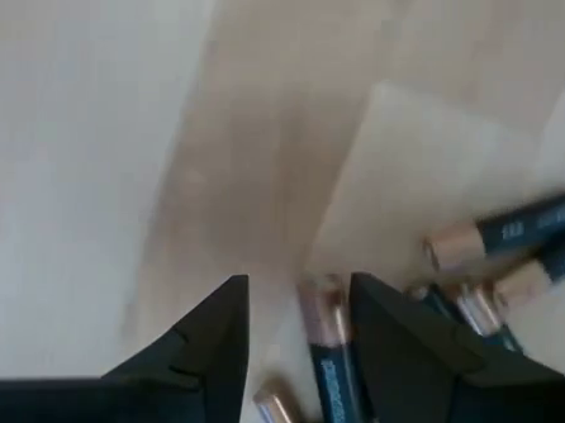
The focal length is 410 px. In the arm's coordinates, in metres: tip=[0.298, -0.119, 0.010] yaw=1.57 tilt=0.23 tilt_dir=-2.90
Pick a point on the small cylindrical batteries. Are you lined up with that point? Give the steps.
Small cylindrical batteries: pixel (330, 361)
Spot straight below the gripper: (296, 281)
Offset right in the picture ≈ 0.010 m
Offset up in the picture ≈ -0.021 m
Picture right, in the arm's axes = (cos(yaw), sin(yaw)) = (cos(1.57), sin(1.57)) = (0.001, 1.000)
Picture up, in the arm's axes = (-sin(yaw), cos(yaw)) = (-1.000, 0.001)
Move = offset right * picture right + offset up * picture up = 0.010 * (0.001, 1.000) + (-0.021) * (-1.000, 0.001) = (0.021, 0.010) m
Target = tip + move = (0.298, -0.119) + (0.021, 0.010) = (0.319, -0.109) m
Length of the move = sqrt(0.021^2 + 0.010^2) = 0.023 m
Lined up (within 0.02 m)? 0.023 >= 0.02, so no
